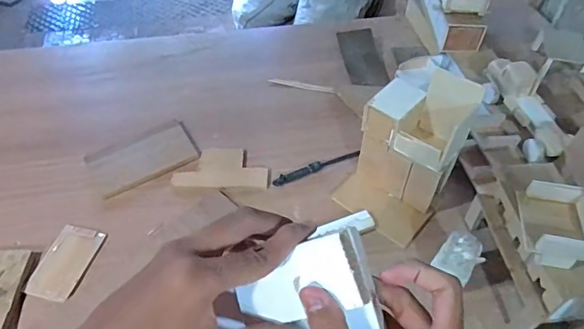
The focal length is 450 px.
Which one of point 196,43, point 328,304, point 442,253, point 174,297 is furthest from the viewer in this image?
point 196,43

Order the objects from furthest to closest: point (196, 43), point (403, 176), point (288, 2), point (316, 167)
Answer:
1. point (288, 2)
2. point (196, 43)
3. point (316, 167)
4. point (403, 176)

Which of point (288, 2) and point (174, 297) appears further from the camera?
point (288, 2)

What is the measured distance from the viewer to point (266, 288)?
29.5 centimetres

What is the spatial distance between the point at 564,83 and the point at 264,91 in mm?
758

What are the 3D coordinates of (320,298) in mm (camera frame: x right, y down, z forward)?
(17, 79, 266)

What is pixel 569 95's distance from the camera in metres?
1.105

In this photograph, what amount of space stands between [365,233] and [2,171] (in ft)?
2.504

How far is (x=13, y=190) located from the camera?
3.033 feet

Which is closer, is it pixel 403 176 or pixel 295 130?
pixel 403 176

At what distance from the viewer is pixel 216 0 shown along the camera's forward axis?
270.5cm

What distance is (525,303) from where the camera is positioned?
2.341ft

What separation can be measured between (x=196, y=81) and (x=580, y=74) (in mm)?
972

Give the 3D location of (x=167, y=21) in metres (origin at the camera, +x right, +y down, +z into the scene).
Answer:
(-0.725, -0.832, 2.627)

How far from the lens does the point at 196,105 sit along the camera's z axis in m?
1.095

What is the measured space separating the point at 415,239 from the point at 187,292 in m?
0.690

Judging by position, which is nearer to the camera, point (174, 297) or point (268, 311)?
point (174, 297)

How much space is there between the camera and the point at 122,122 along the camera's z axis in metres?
1.033

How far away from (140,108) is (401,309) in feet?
2.982

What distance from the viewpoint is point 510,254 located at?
75.7 centimetres

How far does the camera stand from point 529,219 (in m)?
0.660

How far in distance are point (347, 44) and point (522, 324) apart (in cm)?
77.8

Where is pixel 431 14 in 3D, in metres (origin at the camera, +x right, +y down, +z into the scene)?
(0.363, -0.391, 1.176)
